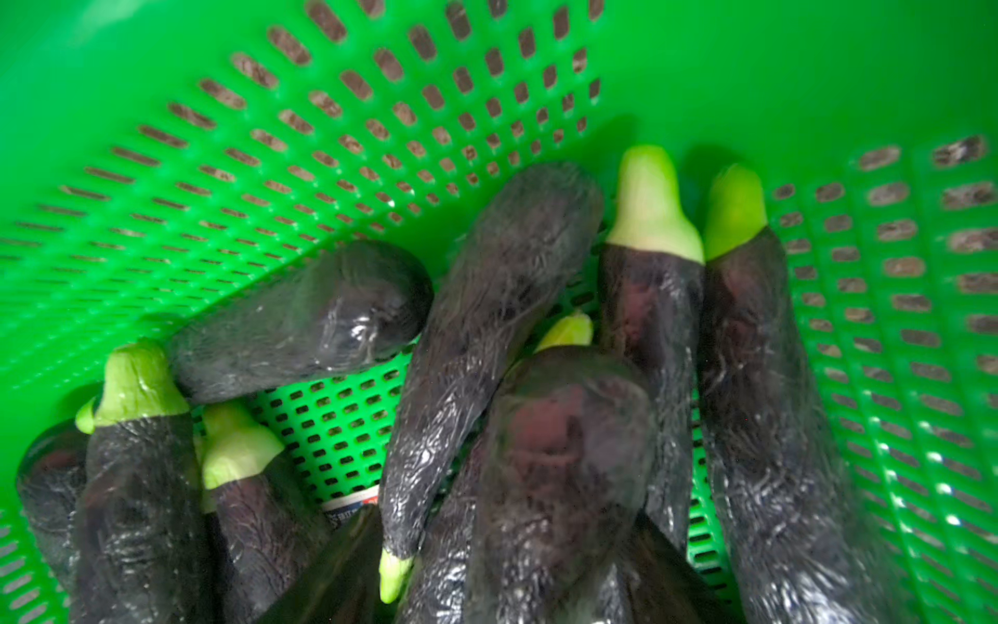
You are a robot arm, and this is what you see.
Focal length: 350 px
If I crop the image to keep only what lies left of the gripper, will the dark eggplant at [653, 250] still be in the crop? no
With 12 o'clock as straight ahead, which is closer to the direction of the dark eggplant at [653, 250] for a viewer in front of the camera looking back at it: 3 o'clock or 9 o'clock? 9 o'clock
